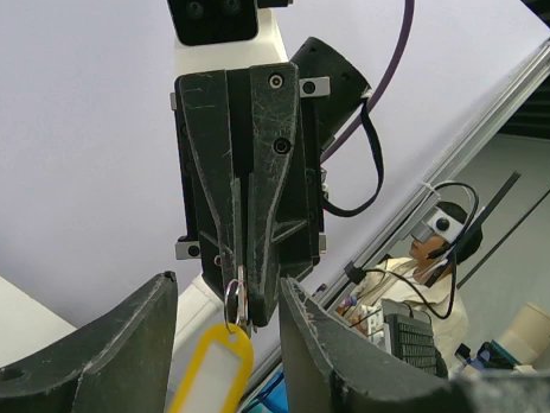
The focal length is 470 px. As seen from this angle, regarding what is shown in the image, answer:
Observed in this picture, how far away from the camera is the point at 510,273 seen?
11.994ft

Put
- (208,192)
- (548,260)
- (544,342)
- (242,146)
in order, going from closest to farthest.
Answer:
(208,192)
(242,146)
(544,342)
(548,260)

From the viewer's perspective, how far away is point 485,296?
368.9 centimetres

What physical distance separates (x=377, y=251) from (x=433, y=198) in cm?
13.4

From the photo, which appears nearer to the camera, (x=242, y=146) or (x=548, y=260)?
(x=242, y=146)

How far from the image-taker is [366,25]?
81.3 centimetres

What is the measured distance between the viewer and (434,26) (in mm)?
824

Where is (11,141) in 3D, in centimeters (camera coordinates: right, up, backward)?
(-46.5, 11.4, -79.2)

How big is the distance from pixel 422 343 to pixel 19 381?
90.9 cm

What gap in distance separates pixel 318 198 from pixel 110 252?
27.34 inches

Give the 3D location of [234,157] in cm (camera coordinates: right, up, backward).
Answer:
(-1.9, 2.2, -21.6)

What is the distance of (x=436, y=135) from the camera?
0.858 m

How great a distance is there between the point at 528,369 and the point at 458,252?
2549 millimetres

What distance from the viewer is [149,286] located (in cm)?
12.5

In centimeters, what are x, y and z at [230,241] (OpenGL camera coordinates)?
(-1.7, -1.4, -17.9)

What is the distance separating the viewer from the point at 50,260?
0.836m

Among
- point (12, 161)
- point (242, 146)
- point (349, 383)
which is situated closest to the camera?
point (349, 383)

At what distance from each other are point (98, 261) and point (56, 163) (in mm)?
195

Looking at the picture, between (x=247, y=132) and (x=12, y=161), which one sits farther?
(x=12, y=161)

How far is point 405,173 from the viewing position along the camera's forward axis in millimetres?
867

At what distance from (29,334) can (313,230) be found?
0.653 m

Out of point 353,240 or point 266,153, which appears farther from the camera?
point 353,240

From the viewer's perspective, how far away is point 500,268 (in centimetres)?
377.2
